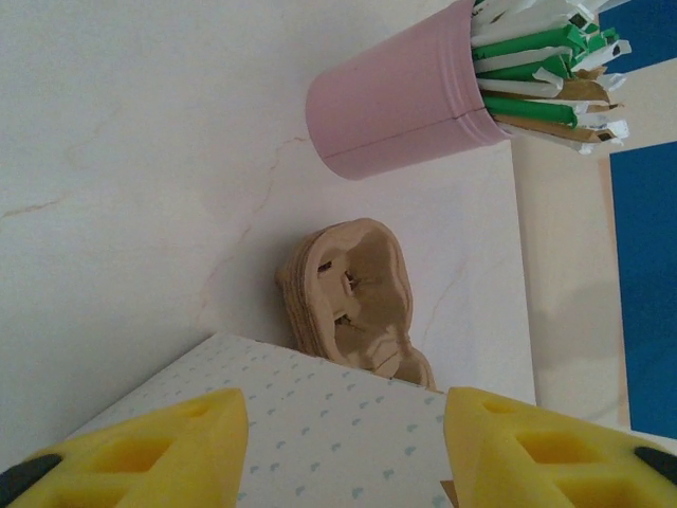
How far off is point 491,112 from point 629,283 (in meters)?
0.498

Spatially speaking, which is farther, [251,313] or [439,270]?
[439,270]

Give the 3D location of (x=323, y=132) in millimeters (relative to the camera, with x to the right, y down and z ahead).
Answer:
(-14, -104, 359)

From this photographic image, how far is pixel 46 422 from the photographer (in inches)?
8.77

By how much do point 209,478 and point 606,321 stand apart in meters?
0.717

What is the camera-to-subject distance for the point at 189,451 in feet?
0.211

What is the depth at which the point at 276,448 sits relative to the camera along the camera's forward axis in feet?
0.545

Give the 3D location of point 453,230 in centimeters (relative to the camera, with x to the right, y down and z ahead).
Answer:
(14.5, -3.0, 53.0)

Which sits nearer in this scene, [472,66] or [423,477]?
[423,477]

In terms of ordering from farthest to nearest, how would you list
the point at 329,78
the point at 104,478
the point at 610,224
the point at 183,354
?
the point at 610,224 > the point at 329,78 > the point at 183,354 > the point at 104,478

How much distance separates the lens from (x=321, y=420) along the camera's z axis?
17.1cm

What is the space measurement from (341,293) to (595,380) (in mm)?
536

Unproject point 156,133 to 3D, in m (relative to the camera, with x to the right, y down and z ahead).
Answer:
(-0.121, -0.079, 0.273)

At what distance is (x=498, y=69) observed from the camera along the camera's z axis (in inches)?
9.94

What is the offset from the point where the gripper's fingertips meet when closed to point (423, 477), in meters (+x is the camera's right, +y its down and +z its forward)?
(0.025, 0.035, 0.035)

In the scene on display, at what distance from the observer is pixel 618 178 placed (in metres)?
0.613

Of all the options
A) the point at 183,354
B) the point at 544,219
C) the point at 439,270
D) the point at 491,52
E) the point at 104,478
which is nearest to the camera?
the point at 104,478

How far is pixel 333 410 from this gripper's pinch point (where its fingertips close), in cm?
8.7

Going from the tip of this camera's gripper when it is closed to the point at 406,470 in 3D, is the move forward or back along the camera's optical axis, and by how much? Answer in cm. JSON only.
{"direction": "forward", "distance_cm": 4.0}

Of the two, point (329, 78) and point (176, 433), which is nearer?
point (176, 433)

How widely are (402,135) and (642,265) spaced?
499 millimetres

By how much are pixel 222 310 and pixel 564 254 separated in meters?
0.585

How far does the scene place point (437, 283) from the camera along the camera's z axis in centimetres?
49.8

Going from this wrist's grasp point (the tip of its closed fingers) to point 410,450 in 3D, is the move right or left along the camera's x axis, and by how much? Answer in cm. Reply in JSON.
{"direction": "right", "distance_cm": 2.3}

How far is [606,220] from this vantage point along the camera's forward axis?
0.628m

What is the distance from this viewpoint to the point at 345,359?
0.298 m

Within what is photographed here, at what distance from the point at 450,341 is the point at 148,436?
1.563ft
